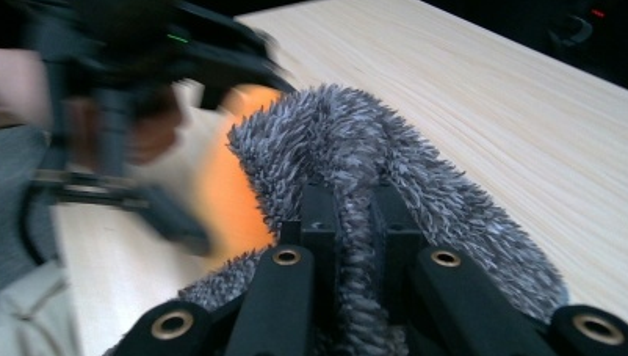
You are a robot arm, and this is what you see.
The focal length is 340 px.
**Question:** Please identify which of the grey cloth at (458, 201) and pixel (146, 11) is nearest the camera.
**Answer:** Depth-wise, of the grey cloth at (458, 201) and pixel (146, 11), the nearer is the grey cloth at (458, 201).

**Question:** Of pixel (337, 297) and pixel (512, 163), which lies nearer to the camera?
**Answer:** Of pixel (512, 163) and pixel (337, 297), the one nearer the lens is pixel (337, 297).

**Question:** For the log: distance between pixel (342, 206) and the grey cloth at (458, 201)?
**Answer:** The actual distance between pixel (342, 206) and the grey cloth at (458, 201) is close to 4.2 cm.

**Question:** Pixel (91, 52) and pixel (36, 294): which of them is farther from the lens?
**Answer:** Of pixel (91, 52) and pixel (36, 294), the one farther from the camera is pixel (36, 294).

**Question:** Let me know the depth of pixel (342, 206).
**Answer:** In this image, the depth of pixel (342, 206) is roughly 9.2 cm.

